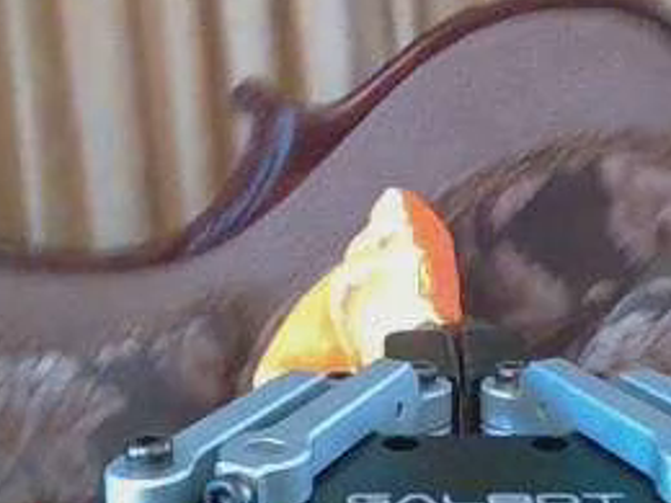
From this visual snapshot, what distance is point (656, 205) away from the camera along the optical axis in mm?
1382

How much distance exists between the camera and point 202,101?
2208 millimetres

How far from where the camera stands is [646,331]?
1.075 metres

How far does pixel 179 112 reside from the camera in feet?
7.273

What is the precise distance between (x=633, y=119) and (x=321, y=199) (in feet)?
1.721

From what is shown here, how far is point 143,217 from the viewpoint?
2.258 m

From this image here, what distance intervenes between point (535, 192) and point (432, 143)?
0.264 metres

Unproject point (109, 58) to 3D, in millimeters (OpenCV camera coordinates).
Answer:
(-488, -423, 2186)

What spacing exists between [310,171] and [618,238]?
547 millimetres

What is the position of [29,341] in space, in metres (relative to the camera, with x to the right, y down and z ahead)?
(-0.469, 0.134, 1.617)

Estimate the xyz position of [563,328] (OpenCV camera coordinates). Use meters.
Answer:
(0.314, 0.104, 1.393)

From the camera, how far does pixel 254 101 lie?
168.8 centimetres

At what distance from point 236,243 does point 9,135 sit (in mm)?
803

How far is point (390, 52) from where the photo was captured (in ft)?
7.104

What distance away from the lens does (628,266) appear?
4.520 feet

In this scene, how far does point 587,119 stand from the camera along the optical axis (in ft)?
5.194

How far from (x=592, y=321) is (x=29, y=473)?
80.3 centimetres

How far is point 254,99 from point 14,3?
0.794m
